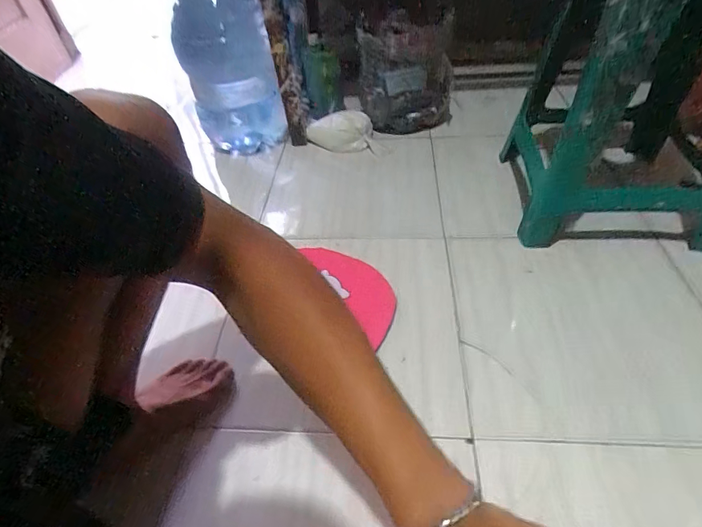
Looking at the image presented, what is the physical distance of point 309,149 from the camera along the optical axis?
3.597 feet

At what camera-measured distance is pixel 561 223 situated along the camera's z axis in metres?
0.786

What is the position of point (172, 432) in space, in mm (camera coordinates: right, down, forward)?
(-237, 223, 533)

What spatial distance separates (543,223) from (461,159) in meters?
0.381

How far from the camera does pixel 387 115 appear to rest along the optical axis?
42.42 inches

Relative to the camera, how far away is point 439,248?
779mm

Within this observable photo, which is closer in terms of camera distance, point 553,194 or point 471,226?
point 553,194

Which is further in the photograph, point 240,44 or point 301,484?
point 240,44

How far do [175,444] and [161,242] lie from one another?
1.196 feet

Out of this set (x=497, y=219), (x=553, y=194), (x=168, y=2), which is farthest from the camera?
(x=168, y=2)

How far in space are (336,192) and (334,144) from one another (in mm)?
133

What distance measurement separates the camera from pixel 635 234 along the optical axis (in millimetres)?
766

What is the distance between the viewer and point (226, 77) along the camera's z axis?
95.7 cm

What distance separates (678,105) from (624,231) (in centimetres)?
31.1

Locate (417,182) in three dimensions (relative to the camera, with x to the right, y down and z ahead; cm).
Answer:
(15.2, -18.5, 91.3)

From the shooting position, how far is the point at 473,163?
1.100m

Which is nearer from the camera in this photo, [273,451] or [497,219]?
[273,451]

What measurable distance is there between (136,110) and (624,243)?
2.714 ft

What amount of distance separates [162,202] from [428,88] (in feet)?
2.835

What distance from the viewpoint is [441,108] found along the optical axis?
1.031 m

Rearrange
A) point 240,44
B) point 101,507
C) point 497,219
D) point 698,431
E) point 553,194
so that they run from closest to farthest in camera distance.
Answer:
point 101,507
point 698,431
point 553,194
point 240,44
point 497,219

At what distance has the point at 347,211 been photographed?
104.3 centimetres

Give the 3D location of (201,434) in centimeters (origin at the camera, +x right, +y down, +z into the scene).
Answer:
(-20.6, 23.6, 55.3)
